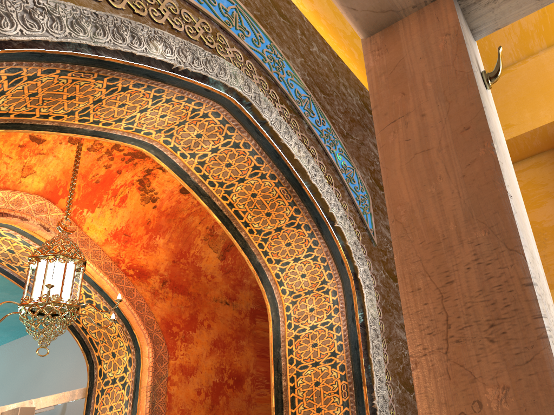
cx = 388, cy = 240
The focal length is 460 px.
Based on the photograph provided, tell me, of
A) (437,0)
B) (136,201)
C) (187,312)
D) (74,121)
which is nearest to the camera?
(437,0)

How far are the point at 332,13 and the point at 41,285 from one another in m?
4.57

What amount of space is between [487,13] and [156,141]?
3888mm

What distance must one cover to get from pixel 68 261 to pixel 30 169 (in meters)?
1.56

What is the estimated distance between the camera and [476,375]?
0.79 m

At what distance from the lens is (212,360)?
6.95m

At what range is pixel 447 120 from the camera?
0.99 meters

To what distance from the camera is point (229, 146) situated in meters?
4.30

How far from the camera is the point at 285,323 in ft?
16.7

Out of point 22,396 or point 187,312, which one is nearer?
point 187,312

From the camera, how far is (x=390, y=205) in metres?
0.99

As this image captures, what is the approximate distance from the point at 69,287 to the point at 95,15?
8.64ft

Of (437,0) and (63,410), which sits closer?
(437,0)

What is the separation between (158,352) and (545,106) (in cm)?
636

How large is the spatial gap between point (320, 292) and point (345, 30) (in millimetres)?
3750

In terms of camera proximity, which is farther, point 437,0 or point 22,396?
point 22,396

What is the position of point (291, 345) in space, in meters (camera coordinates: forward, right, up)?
(4.95, -1.01, -1.13)

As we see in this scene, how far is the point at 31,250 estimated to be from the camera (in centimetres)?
547

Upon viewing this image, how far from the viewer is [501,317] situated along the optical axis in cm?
80

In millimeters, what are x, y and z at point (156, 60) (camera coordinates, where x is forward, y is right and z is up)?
(3205, -1636, 1255)

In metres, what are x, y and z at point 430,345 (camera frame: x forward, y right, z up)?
(0.85, 0.08, -0.19)

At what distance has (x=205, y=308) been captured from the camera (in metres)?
7.12

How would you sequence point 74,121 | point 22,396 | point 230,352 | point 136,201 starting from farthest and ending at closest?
1. point 22,396
2. point 230,352
3. point 136,201
4. point 74,121
